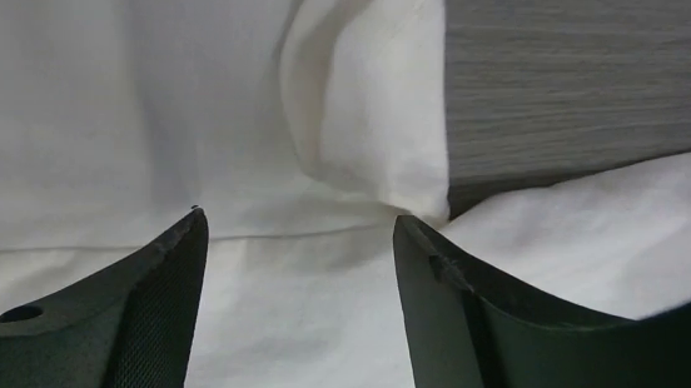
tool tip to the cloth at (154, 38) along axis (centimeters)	3.3
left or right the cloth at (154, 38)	left
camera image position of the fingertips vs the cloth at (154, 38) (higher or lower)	lower
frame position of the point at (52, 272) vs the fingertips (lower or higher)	lower
